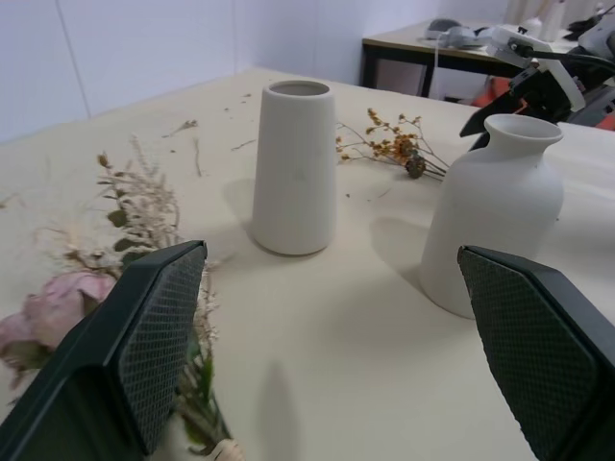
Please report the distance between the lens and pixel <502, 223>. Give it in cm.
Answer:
23.6 cm
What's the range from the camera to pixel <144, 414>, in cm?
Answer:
6.6 cm
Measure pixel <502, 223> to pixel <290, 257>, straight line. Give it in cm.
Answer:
17.2 cm
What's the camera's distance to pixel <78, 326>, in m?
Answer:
0.065 m
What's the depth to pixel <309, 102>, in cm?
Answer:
27.2 cm
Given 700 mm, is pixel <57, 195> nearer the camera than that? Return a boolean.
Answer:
true
